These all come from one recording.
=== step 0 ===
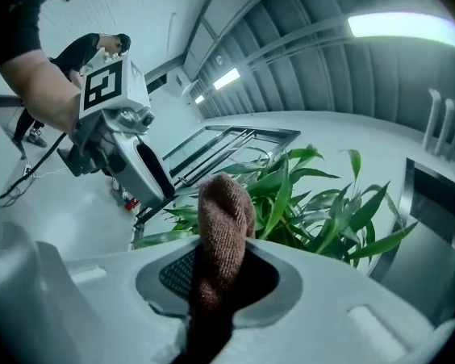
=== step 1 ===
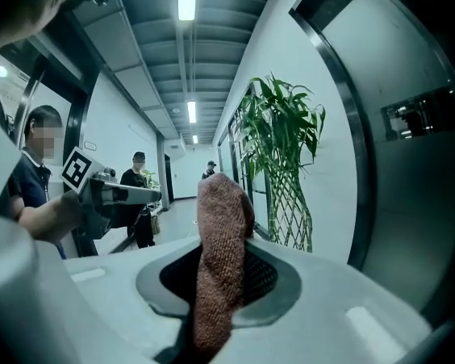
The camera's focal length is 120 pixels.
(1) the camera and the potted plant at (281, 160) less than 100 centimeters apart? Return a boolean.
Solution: true
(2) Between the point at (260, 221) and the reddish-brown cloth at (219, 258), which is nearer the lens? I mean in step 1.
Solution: The closer one is the reddish-brown cloth at (219, 258).
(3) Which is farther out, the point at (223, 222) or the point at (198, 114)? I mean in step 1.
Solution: The point at (198, 114) lies farther out.
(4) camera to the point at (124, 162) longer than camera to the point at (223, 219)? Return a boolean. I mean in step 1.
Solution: true
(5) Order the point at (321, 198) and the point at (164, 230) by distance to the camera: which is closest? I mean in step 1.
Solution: I'd say the point at (321, 198).
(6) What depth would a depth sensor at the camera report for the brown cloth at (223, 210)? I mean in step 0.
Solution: 8.3 centimeters from the camera.
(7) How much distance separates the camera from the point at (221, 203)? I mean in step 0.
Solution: I'd estimate 8.5 centimeters.
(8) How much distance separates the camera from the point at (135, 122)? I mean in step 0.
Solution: Roughly 12.3 centimeters from the viewpoint.
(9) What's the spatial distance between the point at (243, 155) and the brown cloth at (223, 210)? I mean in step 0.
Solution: approx 166.4 centimeters
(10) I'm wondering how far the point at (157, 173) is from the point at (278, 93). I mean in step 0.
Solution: Just about 249.8 centimeters.
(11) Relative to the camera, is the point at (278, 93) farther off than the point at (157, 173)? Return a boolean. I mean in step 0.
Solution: true
